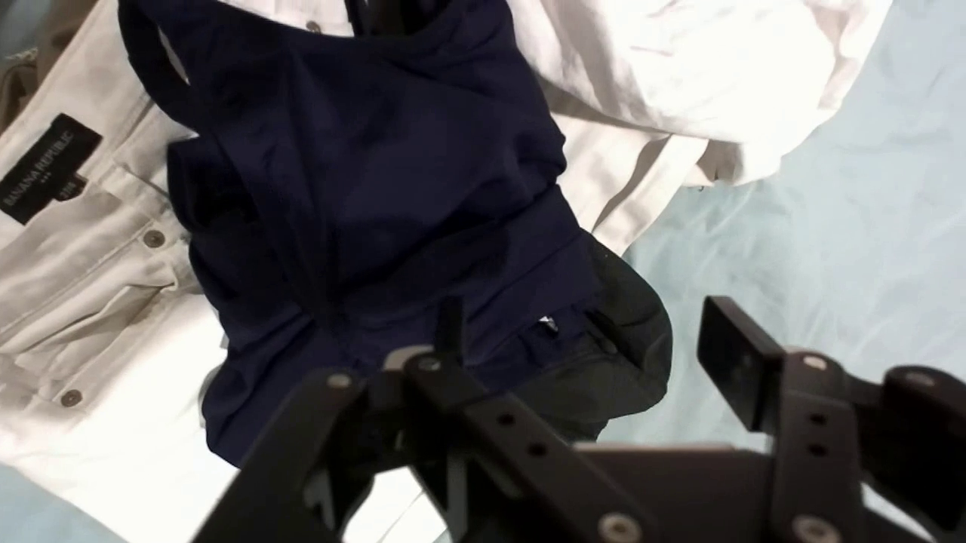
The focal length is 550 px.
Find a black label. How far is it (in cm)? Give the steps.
Pixel: (49, 170)
Opposite edges: (13, 218), (90, 129)
Size in the image = sqrt((90 - 13)^2 + (218 - 129)^2) = 118 px
True size: about 5.5 cm
Distance from the camera = focal length * true size / size in the image = 550 * 5.5 / 118 = 25.6 cm
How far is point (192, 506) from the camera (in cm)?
35.7
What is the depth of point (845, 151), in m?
0.51
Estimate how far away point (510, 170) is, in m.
0.27
